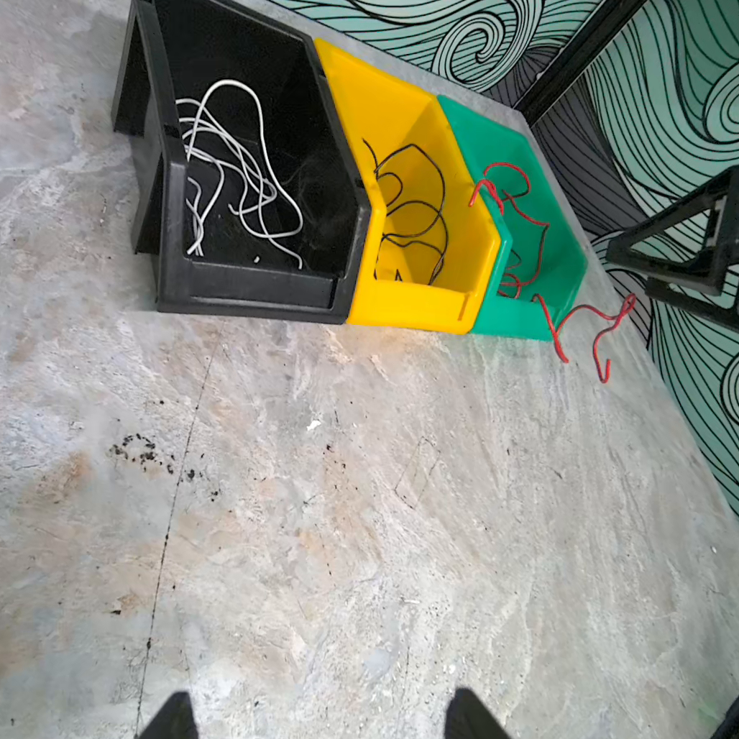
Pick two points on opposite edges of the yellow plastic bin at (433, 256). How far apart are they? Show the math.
Real size ≈ 18.7 cm
Edge pixels: (402, 81), (431, 330)
Apparent size = √((431 - 402)² + (330 - 81)²) = 251 px
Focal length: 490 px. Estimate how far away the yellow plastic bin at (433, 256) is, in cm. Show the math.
Distance = focal length · real size / apparent size = 490 · 18.7 / 251 = 36.5 cm
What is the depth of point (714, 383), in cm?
62.8
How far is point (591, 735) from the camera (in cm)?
32.5
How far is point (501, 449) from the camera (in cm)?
39.3
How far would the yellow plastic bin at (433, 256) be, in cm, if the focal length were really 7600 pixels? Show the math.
Distance = focal length · real size / apparent size = 7600 · 18.7 / 251 = 566.2 cm
